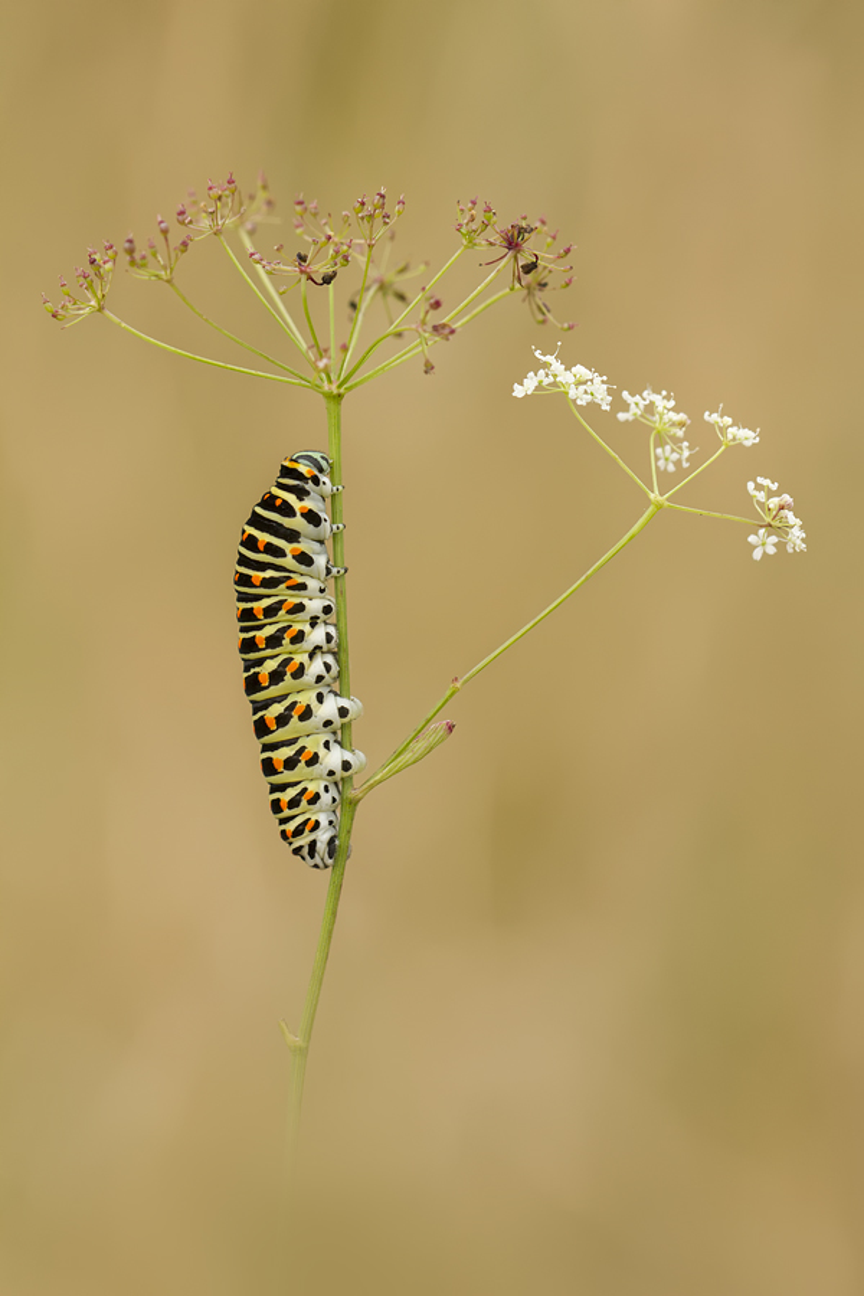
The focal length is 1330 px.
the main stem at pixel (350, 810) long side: 72 mm.
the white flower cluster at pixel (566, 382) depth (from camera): 133 mm.
